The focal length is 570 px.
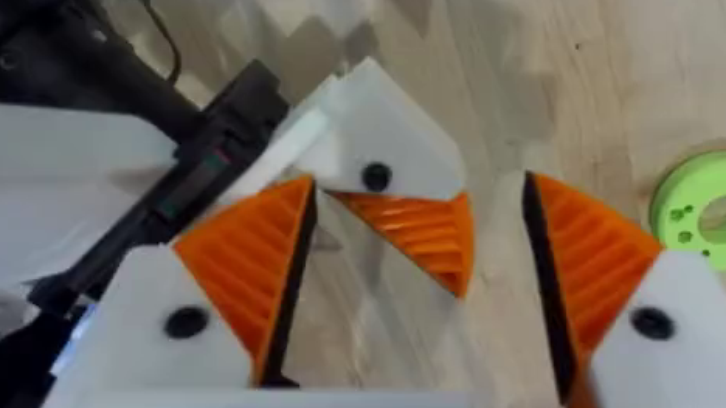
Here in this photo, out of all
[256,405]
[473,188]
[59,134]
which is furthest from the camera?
[473,188]

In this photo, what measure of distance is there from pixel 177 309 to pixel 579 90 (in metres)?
0.29

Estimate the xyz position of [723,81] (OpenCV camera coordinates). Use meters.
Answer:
(0.232, -0.079, 0.344)

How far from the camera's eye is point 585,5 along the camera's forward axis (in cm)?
32.9

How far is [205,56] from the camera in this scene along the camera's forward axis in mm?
360

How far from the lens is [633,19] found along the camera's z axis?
330mm

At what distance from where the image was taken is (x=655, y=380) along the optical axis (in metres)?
0.09

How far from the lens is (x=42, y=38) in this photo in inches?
7.06

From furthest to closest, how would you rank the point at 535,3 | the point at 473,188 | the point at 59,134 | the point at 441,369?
1. the point at 441,369
2. the point at 473,188
3. the point at 535,3
4. the point at 59,134

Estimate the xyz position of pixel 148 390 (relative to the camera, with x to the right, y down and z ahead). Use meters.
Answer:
(-0.045, 0.039, 0.127)

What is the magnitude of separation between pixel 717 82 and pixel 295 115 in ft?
0.98

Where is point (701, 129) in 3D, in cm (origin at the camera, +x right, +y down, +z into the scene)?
(22.6, -5.0, 35.9)

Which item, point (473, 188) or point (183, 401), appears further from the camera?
point (473, 188)

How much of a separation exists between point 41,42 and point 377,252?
276 mm

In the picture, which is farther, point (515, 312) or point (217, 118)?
point (515, 312)

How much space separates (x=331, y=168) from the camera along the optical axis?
193mm

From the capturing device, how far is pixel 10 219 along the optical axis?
14.4cm

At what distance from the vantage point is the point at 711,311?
10.1 centimetres

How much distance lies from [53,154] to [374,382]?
1.231 ft

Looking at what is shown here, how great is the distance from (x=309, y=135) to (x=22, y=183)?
2.92 inches

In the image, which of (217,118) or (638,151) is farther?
(638,151)

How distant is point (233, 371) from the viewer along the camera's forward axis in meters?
0.13

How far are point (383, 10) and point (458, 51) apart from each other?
0.05 metres
